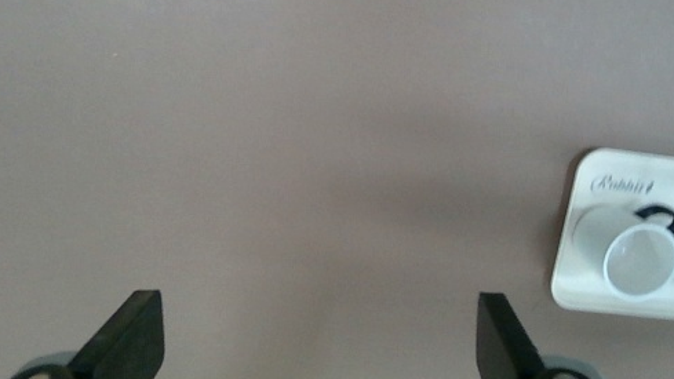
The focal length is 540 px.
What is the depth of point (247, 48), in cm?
63.2
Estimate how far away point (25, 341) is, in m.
0.668
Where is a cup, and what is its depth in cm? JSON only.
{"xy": [631, 248], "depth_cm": 69.0}
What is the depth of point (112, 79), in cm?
62.4
